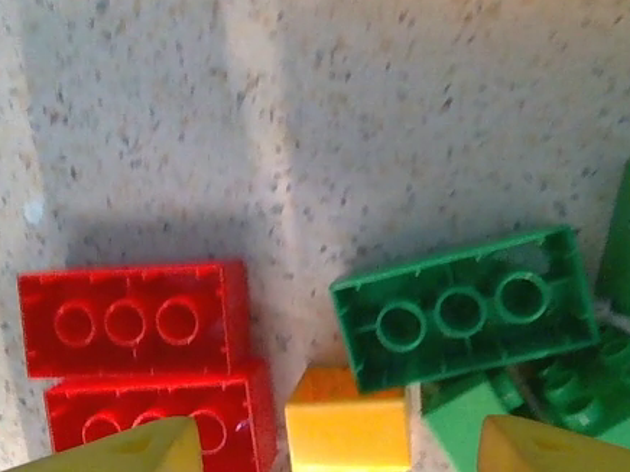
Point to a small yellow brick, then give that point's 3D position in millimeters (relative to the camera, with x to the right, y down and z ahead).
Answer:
[350,422], at (9, 48, 145)

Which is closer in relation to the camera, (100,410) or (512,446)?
(512,446)

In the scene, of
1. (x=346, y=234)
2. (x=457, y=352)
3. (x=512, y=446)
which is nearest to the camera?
(x=512, y=446)

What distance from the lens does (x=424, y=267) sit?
14.9 centimetres

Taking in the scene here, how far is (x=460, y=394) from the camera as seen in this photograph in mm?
140

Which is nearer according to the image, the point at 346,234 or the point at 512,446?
the point at 512,446

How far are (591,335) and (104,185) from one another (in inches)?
5.94

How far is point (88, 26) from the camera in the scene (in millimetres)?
181

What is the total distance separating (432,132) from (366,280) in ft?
0.166

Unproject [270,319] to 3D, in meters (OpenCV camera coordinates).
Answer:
(-0.014, 0.026, 0.179)

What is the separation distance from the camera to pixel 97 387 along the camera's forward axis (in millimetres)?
165

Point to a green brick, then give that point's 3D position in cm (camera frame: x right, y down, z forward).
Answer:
(465, 308), at (4.0, 1.9, 14.9)

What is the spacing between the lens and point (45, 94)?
18.6 cm

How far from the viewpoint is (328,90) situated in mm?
170

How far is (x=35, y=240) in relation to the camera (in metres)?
0.191

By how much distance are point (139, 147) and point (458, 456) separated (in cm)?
13.1

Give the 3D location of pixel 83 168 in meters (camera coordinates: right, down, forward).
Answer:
(-0.075, -0.022, 0.186)

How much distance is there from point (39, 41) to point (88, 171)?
45 millimetres

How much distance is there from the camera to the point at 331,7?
0.551 ft
